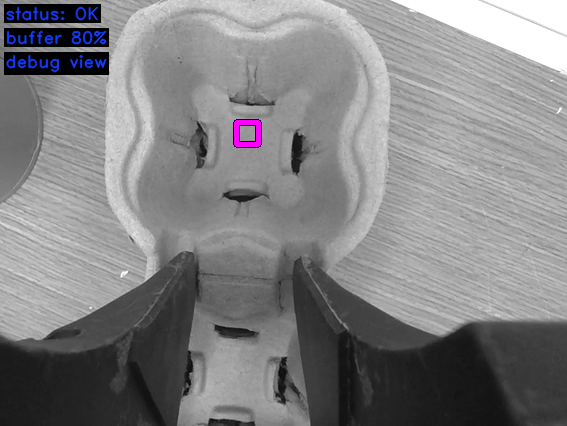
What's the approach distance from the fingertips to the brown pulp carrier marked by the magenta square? 2.6 inches.
